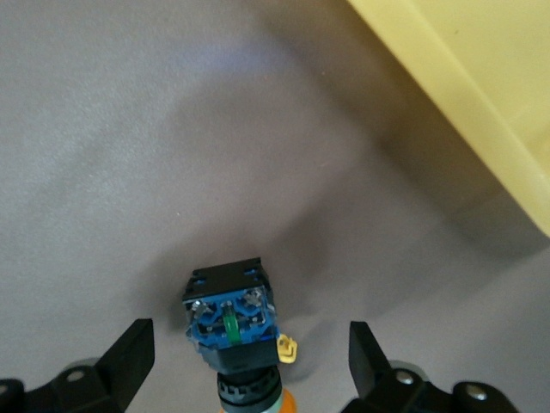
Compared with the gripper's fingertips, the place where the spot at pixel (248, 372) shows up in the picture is lower.
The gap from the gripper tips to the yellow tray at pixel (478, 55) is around 16 centimetres.
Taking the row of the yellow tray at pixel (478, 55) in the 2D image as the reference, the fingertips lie below it.
